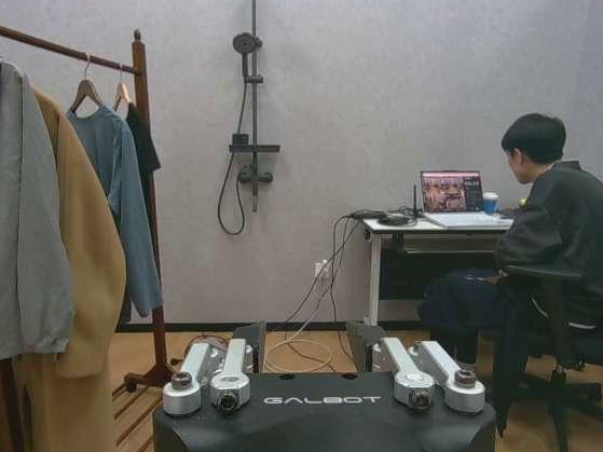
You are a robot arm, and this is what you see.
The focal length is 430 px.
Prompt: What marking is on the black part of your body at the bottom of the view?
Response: It has the word GALBOT printed on it in light letters.

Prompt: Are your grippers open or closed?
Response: I can't tell for sure, because the jaws aren't clearly visible in this view.

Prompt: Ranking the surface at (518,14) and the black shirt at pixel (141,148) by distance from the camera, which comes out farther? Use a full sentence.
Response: Between the surface at (518,14) and the black shirt at pixel (141,148), the one lying at greater depth is the surface at (518,14).

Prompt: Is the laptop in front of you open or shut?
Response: Open, with its screen on

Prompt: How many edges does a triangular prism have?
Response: A triangular prism has nine edges.

